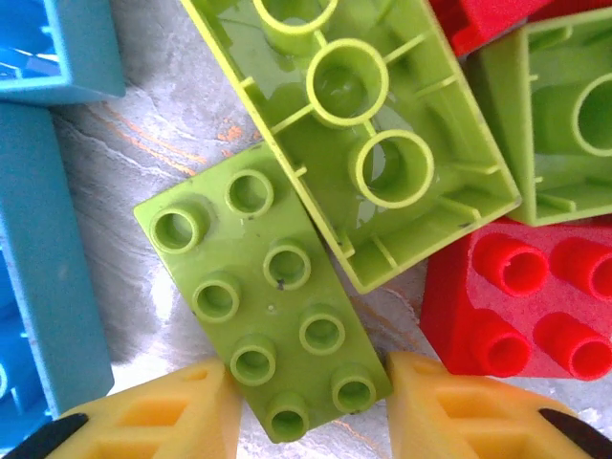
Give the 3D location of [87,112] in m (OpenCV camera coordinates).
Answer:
(-0.047, -0.025, 0.079)

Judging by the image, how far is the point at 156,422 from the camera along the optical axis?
72 millimetres

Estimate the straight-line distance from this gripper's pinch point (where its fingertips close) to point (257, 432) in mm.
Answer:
23

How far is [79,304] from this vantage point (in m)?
0.081

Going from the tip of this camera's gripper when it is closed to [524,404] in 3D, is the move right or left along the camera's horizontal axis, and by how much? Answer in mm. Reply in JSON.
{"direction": "right", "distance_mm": 36}

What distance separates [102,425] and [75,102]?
6.0cm

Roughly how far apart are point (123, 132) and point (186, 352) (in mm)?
54

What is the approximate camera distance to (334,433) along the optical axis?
9.8 centimetres

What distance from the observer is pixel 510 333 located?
0.213 ft

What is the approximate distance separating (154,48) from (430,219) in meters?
0.066

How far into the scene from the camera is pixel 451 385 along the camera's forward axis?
0.072 m

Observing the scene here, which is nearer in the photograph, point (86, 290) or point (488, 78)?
point (488, 78)

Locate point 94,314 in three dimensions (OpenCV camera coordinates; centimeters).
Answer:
(-4.9, 2.0, 8.6)

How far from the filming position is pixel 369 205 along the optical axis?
7.6 cm

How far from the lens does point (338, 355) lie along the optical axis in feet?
0.267

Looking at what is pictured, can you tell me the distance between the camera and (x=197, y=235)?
69mm

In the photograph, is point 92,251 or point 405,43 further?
point 92,251

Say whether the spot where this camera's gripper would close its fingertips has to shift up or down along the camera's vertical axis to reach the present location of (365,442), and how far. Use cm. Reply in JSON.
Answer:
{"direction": "down", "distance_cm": 2.1}

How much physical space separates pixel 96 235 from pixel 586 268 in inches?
3.89

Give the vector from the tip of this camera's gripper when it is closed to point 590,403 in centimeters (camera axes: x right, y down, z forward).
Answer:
(7.3, 1.0, 0.4)

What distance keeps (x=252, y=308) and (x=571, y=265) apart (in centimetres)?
6.1

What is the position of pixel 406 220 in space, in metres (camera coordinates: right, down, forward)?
(0.020, -0.002, 0.076)

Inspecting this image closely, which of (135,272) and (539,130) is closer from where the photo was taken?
(539,130)

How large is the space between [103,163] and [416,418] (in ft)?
0.266

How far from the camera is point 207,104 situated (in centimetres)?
7.9
